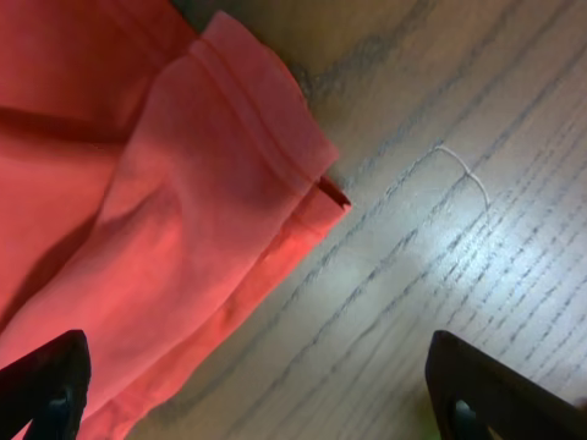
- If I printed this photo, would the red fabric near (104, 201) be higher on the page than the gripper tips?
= yes
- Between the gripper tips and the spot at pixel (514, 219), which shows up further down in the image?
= the gripper tips
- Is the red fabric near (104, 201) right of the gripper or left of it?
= left
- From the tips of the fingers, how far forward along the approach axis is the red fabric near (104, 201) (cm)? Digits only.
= 8.4
